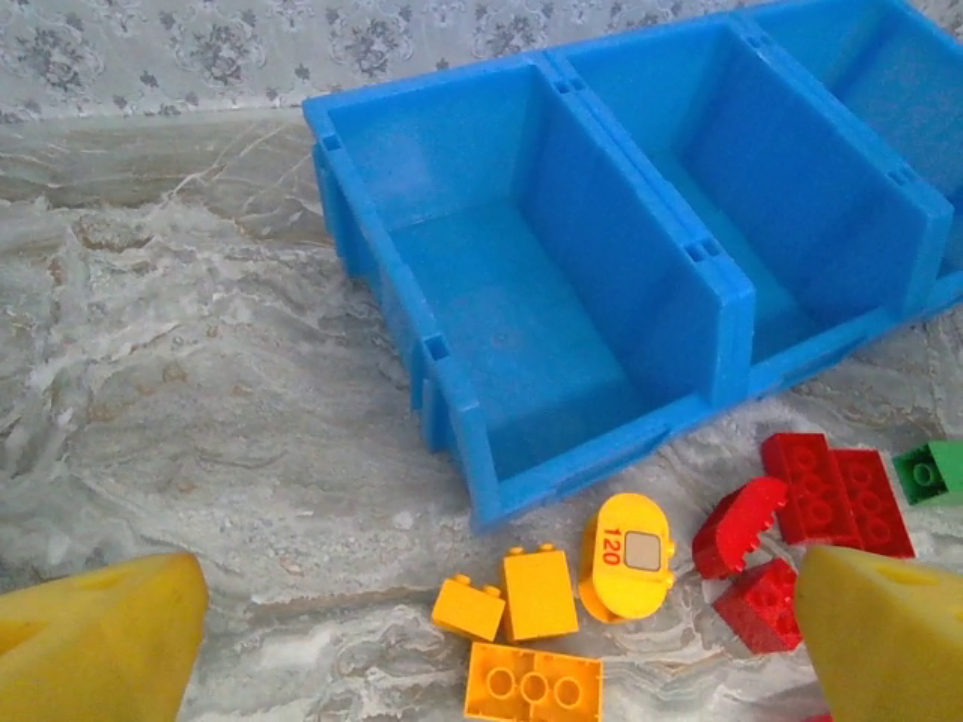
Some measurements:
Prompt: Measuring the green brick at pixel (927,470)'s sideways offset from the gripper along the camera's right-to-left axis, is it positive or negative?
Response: negative

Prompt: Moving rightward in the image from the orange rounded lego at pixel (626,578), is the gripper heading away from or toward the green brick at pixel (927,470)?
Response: toward

